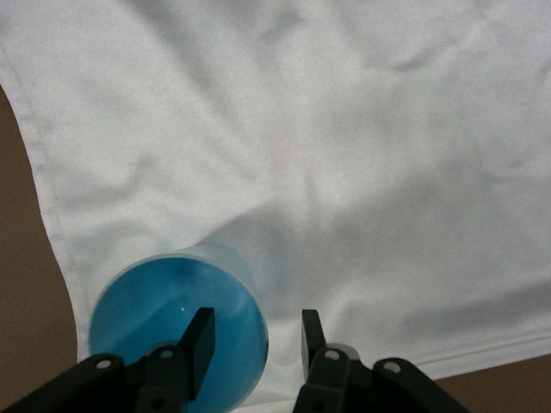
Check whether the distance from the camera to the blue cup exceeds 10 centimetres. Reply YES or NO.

YES

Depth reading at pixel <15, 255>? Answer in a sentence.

Pixel <15, 255> sits about 22.1 centimetres away.

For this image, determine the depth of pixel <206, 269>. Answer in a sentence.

That's 21.4 centimetres.

